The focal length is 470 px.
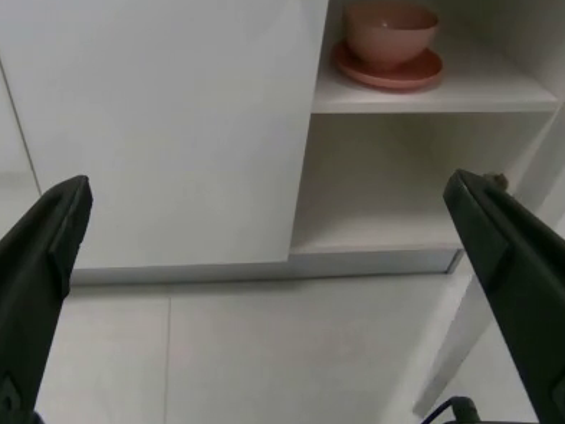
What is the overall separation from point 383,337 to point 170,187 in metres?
0.47

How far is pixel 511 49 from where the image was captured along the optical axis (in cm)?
82.4

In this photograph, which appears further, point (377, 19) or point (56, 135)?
point (377, 19)

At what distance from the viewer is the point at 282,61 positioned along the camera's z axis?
59.8cm

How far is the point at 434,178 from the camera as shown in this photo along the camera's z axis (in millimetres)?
1002

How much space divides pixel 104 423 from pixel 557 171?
77.8 cm

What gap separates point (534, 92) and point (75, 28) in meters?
0.65

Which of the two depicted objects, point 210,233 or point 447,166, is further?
point 447,166

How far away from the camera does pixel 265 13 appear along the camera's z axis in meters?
0.56

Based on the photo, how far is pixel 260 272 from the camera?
0.91 metres

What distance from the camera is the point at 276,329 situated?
84.9 centimetres

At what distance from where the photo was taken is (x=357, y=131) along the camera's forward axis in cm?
108.2

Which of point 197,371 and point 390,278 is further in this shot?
point 390,278

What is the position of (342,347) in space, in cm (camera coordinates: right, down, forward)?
(10.5, 23.9, 84.3)

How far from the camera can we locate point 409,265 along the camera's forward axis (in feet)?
3.18

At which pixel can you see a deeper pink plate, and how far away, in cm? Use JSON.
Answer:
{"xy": [394, 75], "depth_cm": 71.8}

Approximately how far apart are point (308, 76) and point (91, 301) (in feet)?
1.83

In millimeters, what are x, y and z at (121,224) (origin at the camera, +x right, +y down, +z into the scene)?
(-252, 21, 722)
